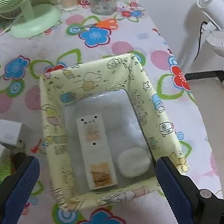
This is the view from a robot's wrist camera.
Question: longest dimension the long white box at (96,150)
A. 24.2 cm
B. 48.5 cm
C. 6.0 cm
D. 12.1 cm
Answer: D

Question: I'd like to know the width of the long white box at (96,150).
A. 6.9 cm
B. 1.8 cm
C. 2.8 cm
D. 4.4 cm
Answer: D

